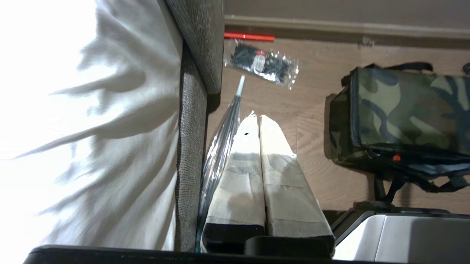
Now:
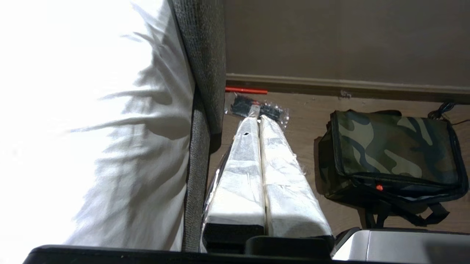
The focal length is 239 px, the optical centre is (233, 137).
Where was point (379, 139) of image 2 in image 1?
[406, 104]
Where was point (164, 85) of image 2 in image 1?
[127, 60]
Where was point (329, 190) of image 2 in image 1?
[338, 156]
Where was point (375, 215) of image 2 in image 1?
[385, 181]
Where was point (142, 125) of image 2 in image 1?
[90, 138]
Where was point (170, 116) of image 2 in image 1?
[142, 106]
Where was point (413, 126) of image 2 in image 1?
[450, 87]
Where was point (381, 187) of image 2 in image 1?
[398, 157]
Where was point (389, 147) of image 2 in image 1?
[417, 113]
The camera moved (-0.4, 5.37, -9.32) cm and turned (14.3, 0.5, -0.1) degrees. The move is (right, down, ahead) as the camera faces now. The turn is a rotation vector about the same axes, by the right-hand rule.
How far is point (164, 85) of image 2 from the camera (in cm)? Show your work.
In image 1: (127, 60)
Lens distortion: small
Corrected for the turn = (127, 60) rotated by (-14.3, -0.5, 0.1) degrees = (130, 122)
Shift in y = 122 - 85 = 37 px
Pixels from centre = 122 - 137 = -15 px
Depth = (focal length * move down - pixels from centre * move ahead) / shift = (239 * 5.37 - (-15) * (-9.32)) / 37 = (1283.43 - 139.8) / 37 = 1143.63 / 37 = 30.9 cm
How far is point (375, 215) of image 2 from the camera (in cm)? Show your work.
In image 1: (385, 181)
Lens distortion: small
Corrected for the turn = (385, 181) rotated by (-14.3, -0.5, 0.1) degrees = (394, 247)
Shift in y = 247 - 215 = 32 px
Pixels from centre = 247 - 137 = 110 px
Depth = (focal length * move down - pixels from centre * move ahead) / shift = (239 * 5.37 - 110 * (-9.32)) / 32 = (1283.43 - (-1025.2)) / 32 = 2308.63 / 32 = 72.1 cm
